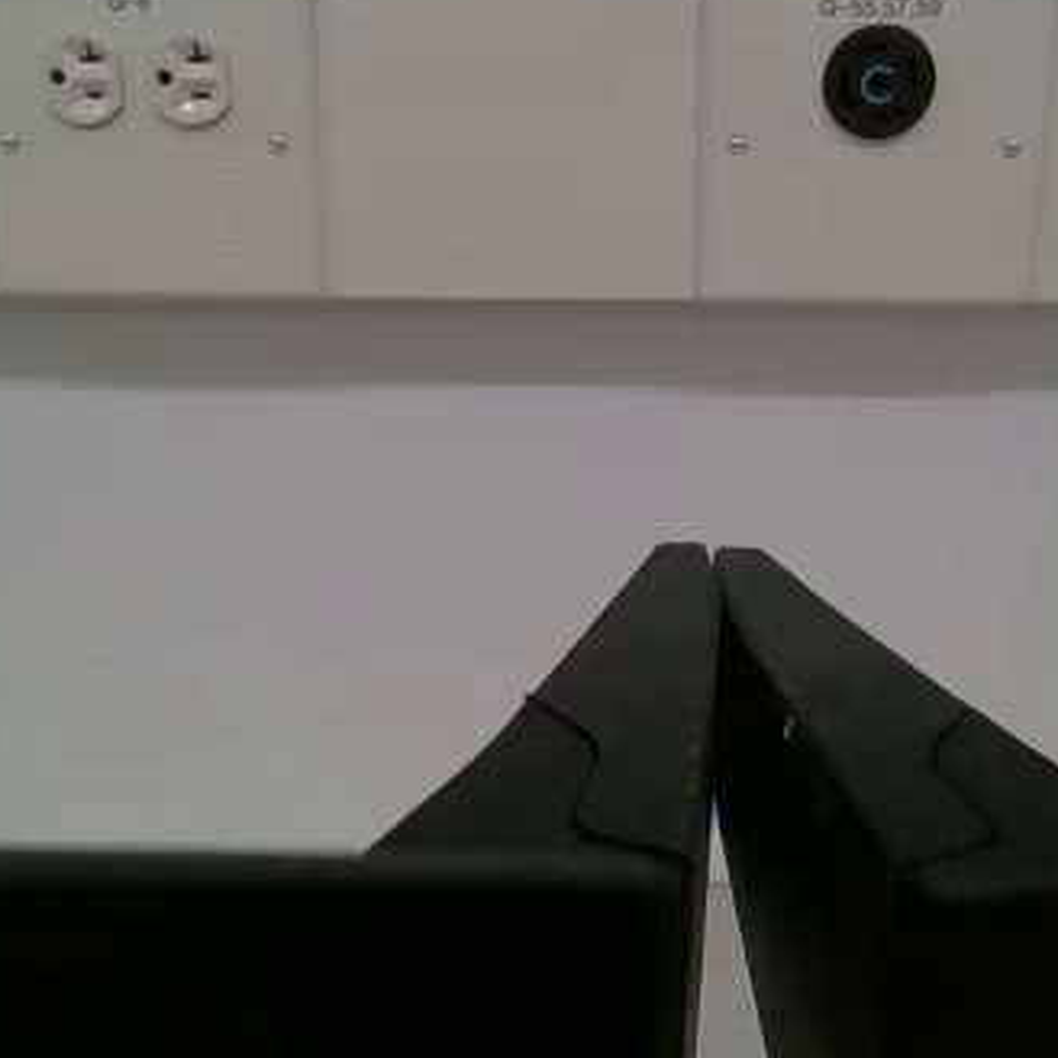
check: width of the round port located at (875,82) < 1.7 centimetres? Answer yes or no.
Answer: No.
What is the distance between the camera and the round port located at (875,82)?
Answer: 45.8 centimetres.
